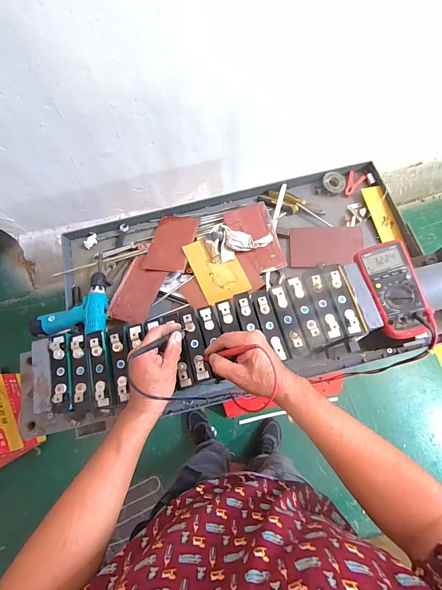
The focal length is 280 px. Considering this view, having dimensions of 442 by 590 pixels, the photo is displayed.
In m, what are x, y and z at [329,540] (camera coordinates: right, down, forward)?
(0.098, 0.221, 0.249)

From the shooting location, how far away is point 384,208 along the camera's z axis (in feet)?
2.872

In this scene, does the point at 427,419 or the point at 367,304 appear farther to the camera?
the point at 427,419

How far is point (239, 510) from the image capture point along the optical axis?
1.075ft

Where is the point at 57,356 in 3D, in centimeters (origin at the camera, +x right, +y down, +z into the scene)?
(-28.7, 10.8, 49.4)

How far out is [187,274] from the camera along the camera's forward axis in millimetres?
822

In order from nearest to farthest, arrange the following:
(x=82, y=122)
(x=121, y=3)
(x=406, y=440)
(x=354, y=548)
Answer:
(x=354, y=548) < (x=121, y=3) < (x=82, y=122) < (x=406, y=440)

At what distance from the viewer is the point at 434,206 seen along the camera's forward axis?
166.6cm

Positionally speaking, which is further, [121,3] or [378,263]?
[121,3]

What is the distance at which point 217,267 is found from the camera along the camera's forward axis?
0.815m

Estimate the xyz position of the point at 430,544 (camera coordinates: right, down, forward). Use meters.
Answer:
(0.215, 0.256, 0.283)

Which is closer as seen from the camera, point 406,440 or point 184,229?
point 184,229

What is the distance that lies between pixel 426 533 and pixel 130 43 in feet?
4.123

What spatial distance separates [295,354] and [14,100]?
1.203 metres

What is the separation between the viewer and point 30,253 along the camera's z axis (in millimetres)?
1550

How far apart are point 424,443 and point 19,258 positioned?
2294 millimetres

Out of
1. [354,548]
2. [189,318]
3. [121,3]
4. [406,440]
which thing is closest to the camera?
[354,548]

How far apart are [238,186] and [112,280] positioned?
86.3 centimetres

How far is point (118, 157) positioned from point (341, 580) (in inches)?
54.74

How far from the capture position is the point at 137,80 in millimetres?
958

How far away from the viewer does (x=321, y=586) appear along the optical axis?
197mm

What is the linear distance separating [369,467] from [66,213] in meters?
1.645

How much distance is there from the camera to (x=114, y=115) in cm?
103.3
